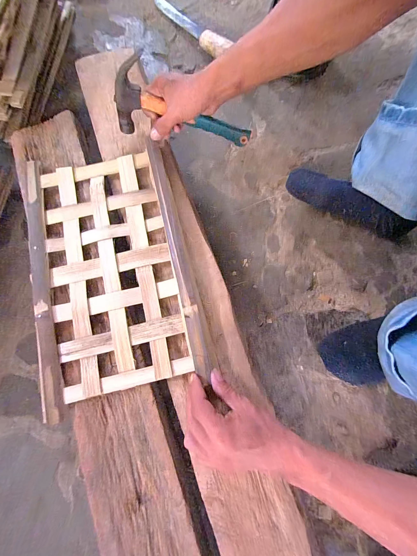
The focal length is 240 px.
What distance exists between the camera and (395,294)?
0.422m

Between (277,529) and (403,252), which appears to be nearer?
(277,529)

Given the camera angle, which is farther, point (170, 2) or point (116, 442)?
point (170, 2)

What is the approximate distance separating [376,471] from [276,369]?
0.158m

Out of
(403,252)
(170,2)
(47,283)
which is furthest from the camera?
(170,2)

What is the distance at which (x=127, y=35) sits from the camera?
21.49 inches

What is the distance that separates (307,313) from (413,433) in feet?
0.768

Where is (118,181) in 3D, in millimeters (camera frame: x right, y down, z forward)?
(-147, -158, 398)

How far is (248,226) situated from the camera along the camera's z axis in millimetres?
437

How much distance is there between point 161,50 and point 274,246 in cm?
51.4

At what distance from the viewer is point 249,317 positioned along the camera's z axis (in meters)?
0.405

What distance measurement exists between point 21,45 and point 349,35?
505 millimetres

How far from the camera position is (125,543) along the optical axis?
279 millimetres

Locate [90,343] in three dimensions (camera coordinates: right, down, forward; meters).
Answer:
(-0.161, 0.089, 0.334)

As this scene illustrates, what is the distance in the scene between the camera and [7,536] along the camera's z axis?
1.106 feet

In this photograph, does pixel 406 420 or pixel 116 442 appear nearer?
pixel 116 442

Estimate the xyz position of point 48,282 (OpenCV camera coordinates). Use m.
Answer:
(-0.232, 0.007, 0.353)

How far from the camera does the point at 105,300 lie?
349 millimetres

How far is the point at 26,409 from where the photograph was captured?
1.160 feet

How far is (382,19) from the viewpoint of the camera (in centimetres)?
24.2

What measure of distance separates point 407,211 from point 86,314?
1.559 ft

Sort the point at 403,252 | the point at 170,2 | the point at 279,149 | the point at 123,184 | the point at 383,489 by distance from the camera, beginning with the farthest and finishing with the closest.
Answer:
the point at 170,2 > the point at 279,149 > the point at 403,252 > the point at 123,184 > the point at 383,489

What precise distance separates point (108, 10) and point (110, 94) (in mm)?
331
